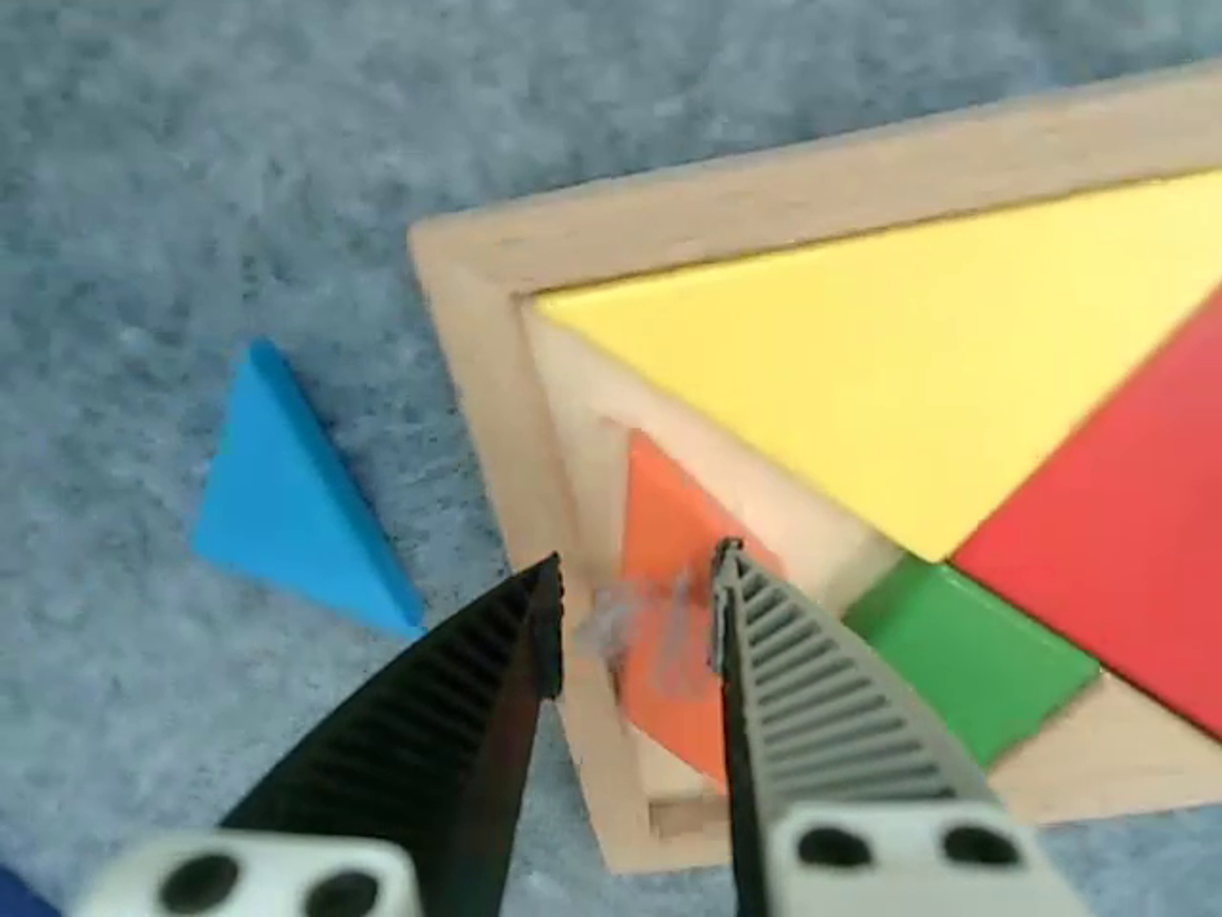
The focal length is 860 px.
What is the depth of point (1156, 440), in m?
0.116
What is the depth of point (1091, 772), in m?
0.147
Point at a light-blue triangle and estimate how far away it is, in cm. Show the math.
Position in the image: (296, 505)
Opposite edges: (211, 559), (352, 478)
Apparent size = √((352 - 211)² + (559 - 478)²) = 163 px
Real size ≈ 2.3 cm
Distance = focal length × real size / apparent size = 860 × 2.3 / 163 = 12.1 cm
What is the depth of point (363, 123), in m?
0.106
